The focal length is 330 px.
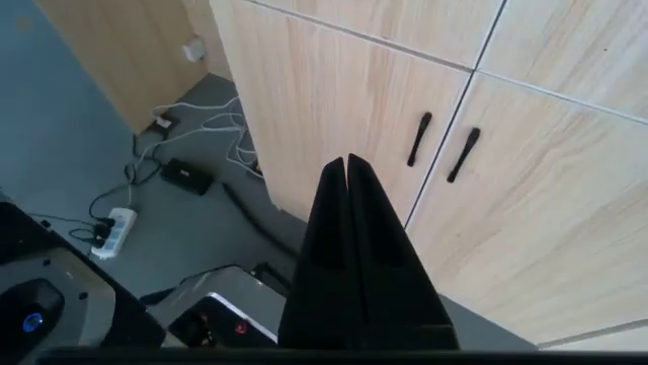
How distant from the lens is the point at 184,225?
1.255 metres

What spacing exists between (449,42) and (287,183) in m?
0.731

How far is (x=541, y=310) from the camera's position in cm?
88.6

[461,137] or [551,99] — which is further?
[461,137]

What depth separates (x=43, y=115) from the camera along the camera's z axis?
4.885ft

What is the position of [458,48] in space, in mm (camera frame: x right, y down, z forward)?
(168, -173, 413)

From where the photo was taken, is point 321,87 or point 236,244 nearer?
point 321,87

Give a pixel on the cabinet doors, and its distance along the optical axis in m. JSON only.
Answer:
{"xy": [444, 152], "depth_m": 0.581}

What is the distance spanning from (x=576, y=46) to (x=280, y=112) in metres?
0.546

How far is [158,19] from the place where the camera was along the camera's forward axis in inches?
52.09

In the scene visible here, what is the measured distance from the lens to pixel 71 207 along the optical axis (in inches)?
51.65

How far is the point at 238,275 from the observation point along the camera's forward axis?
106.3cm

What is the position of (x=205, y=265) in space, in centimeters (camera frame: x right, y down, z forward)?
(-42.4, 28.0, 118.0)

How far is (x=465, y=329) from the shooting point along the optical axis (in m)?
1.052

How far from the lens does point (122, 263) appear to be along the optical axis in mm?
1221

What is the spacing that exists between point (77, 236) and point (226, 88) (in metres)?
0.850

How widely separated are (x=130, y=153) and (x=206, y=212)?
0.467 meters

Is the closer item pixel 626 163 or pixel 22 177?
pixel 626 163
